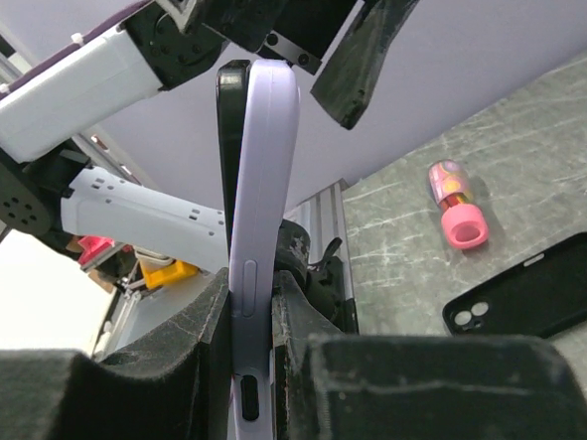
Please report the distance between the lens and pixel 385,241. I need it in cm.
Its depth is about 57.1 cm.
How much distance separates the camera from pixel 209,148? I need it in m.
About 0.716 m from the camera.
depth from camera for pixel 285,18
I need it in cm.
About 23.2 cm from the camera.
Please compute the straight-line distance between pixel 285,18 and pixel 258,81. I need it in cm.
Straight line: 15.1 cm.
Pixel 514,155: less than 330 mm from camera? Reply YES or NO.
NO.
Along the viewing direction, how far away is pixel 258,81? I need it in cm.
I'd estimate 10.2 cm.
